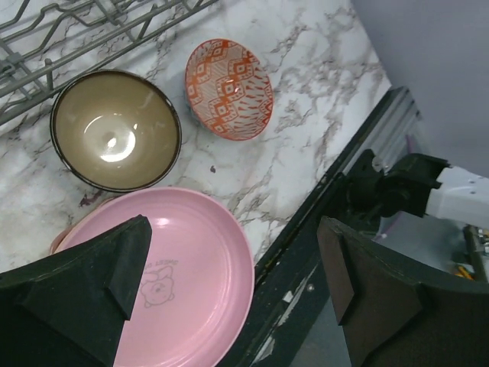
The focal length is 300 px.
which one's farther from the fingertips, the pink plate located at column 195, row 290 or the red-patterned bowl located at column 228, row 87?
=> red-patterned bowl
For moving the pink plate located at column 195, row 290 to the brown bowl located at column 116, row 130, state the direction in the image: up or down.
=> up
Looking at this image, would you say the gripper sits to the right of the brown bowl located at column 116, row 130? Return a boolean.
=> true
